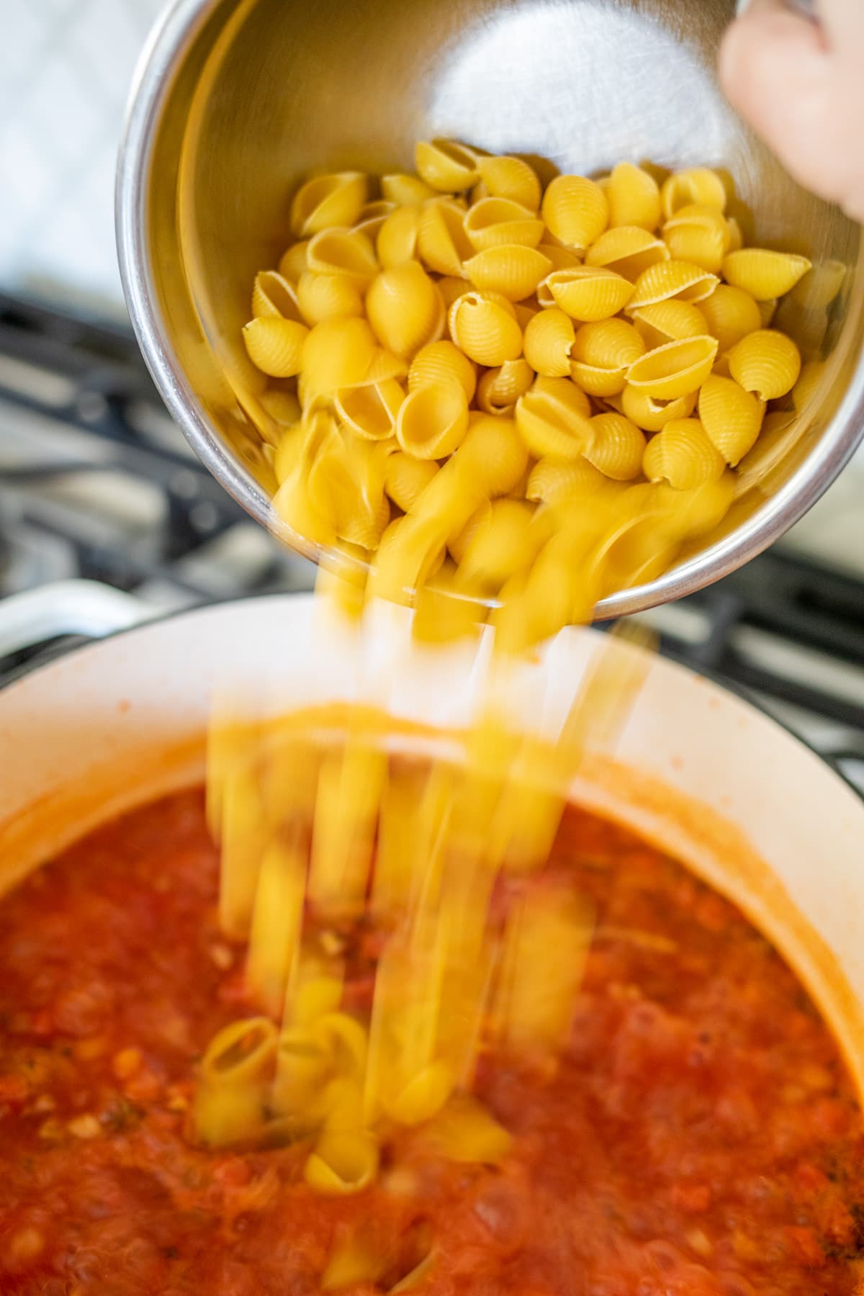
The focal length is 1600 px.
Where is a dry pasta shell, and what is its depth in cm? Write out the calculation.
Location: (405, 309)
Endpoints: (400, 266), (410, 356)
Size in the image = sqrt((410 - 400)^2 + (356 - 266)^2) = 91 px
Physical size ≈ 2.5 cm
Depth = focal length * physical size / size in the image = 1600 * 2.5 / 91 = 44.0 cm
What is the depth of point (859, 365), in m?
0.398
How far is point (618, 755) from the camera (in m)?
0.586
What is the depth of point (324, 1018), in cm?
49.4
